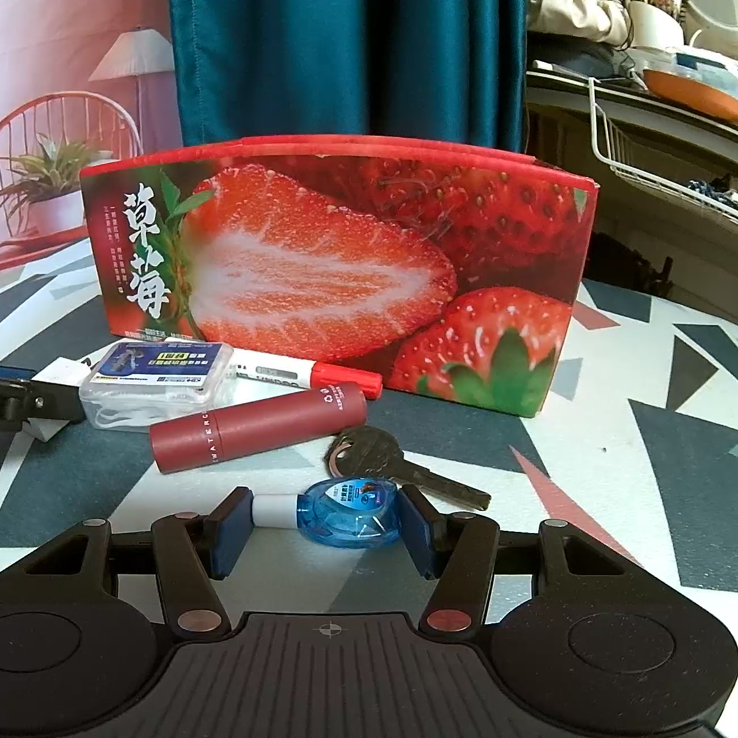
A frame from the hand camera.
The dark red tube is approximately 22 millimeters in width.
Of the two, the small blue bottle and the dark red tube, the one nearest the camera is the small blue bottle.
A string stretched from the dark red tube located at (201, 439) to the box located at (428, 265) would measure 128 millimeters.
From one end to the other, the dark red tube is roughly 98 millimeters.
